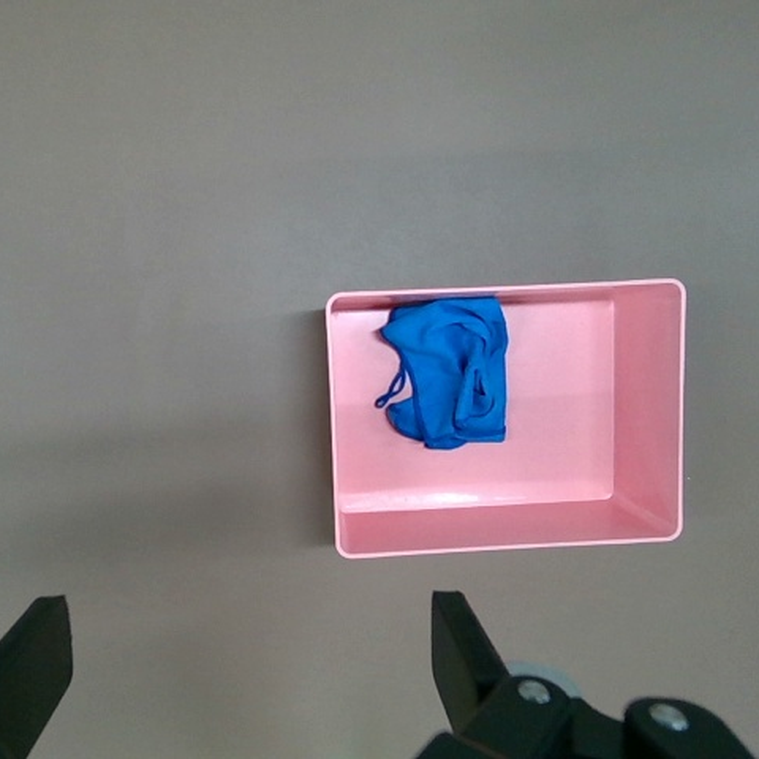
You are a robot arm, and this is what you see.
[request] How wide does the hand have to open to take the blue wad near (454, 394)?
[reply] ~4.3 inches
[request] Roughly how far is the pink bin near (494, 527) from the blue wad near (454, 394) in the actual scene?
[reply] ~5.5 inches
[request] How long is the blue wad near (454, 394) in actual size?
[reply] ~6.1 inches
